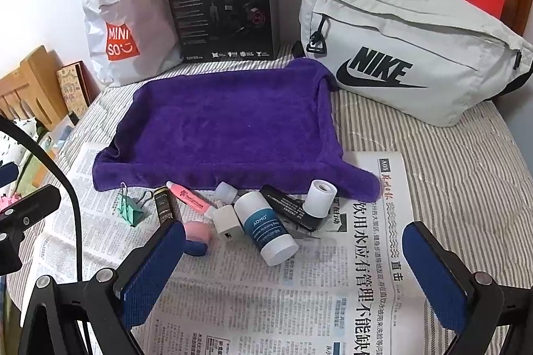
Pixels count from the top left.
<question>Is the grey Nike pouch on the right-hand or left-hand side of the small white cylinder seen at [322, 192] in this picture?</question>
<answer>Right.</answer>
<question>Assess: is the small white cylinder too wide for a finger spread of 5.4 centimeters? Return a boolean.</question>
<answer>False</answer>
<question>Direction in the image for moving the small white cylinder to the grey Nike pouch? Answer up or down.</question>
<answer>Up.</answer>
